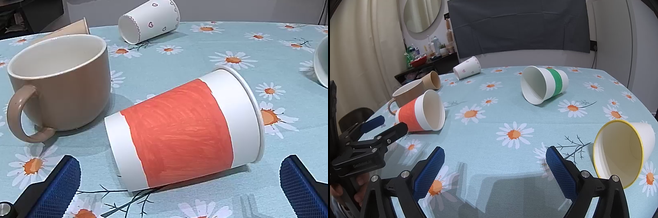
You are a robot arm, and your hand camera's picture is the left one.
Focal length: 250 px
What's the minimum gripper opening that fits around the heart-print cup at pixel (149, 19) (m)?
0.062
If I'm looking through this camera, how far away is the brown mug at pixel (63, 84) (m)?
0.176
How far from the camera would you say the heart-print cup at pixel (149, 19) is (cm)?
39.4
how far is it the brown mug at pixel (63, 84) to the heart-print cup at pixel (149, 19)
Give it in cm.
24.7
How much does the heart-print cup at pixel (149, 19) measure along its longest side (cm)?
10.9
